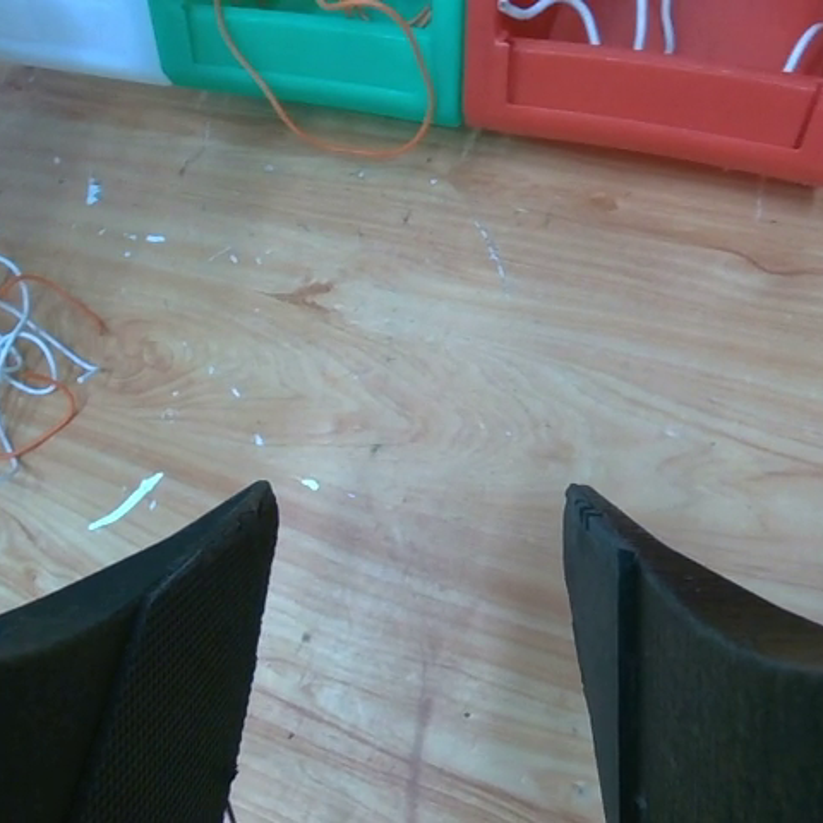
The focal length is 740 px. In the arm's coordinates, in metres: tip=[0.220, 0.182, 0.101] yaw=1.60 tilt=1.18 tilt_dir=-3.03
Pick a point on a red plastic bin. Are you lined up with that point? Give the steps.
Red plastic bin: pixel (702, 103)
Going straight down, the gripper lands at: (494, 553)
Offset right in the image: about 0.072 m
Offset up in the image: about 0.125 m
Image right, in the arm's axes = (cos(yaw), sin(yaw)) = (cos(1.60), sin(1.60)) = (-0.029, 1.000)
Image up, in the arm's axes = (-sin(yaw), cos(yaw)) = (-1.000, -0.029)
Move = offset right * image right + offset up * image up = 0.072 * (-0.029, 1.000) + 0.125 * (-1.000, -0.029) = (-0.127, 0.068) m
Goal = tip + move = (0.220, 0.182) + (-0.127, 0.068) = (0.093, 0.250) m
Distance to move = sqrt((-0.127)^2 + 0.068^2) = 0.144 m
Lined up (within 0.02 m)? 0.144 >= 0.02, so no
